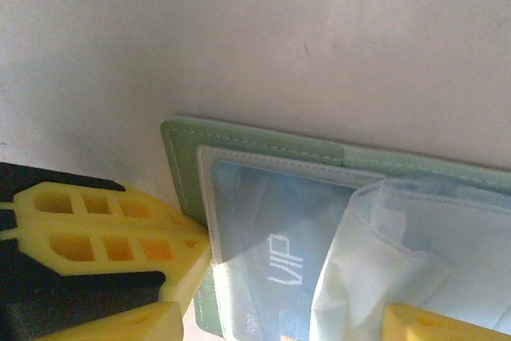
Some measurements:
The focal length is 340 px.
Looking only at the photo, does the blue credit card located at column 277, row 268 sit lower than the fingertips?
no
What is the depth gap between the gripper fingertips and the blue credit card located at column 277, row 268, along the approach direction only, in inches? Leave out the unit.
1.0
